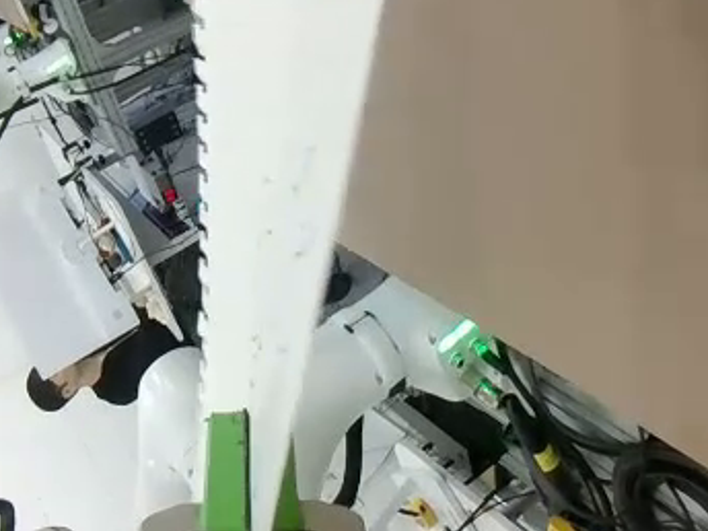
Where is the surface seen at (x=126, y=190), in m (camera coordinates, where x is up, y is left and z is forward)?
(0.249, 0.744, 2.367)

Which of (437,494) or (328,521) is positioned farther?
(437,494)

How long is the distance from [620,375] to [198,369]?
46.2cm

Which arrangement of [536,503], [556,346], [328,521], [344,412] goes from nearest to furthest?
[328,521] → [556,346] → [344,412] → [536,503]

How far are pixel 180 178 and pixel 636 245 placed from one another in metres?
2.638

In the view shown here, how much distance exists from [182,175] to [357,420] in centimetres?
219.6

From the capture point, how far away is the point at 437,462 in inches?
43.72

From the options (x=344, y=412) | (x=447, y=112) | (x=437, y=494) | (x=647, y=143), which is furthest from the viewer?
(x=437, y=494)

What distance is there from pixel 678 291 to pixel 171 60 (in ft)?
6.851

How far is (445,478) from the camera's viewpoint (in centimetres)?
111.5

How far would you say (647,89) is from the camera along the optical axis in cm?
33.2

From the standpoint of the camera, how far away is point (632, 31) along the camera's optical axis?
0.320 metres

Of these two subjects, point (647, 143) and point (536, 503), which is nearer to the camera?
point (647, 143)

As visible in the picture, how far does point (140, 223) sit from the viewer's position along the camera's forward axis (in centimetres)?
230.5

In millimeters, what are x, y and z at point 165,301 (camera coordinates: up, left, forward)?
(-114, 601, 2336)

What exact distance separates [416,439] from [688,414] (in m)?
0.735

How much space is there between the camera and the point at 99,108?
2126 mm

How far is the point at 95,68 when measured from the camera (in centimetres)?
198.6

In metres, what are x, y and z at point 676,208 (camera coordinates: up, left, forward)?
(0.029, -0.164, 0.357)

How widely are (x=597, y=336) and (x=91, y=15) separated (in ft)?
7.050

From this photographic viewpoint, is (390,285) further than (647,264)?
Yes

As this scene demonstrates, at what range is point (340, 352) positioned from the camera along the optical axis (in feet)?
2.574

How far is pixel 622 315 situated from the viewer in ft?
1.434
